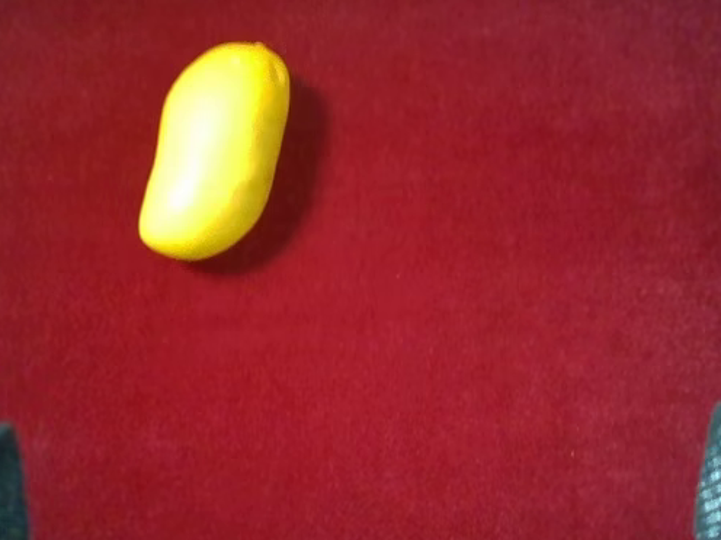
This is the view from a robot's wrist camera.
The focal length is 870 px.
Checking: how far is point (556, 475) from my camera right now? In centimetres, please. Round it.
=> 44 centimeters.
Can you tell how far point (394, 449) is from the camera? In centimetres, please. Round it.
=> 44 centimeters.
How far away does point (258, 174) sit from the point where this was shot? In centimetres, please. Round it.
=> 44 centimeters.
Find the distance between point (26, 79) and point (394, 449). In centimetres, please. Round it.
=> 29 centimeters.
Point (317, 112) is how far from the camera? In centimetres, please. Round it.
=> 49 centimeters.
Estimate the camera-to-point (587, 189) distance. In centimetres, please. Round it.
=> 48 centimeters.
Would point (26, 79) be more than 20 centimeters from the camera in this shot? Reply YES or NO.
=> YES.
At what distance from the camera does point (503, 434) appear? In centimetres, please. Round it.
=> 45 centimeters.
